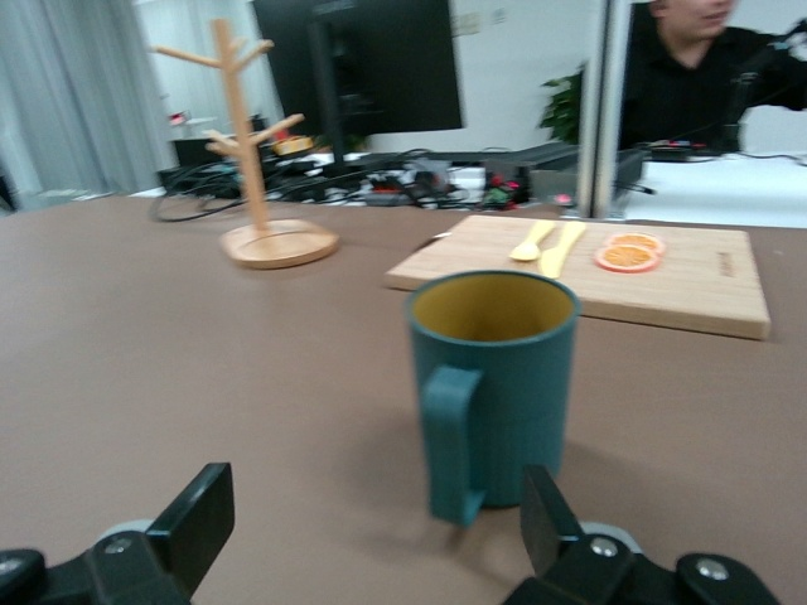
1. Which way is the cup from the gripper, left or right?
right
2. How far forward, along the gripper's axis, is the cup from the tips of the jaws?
approximately 2.2 inches
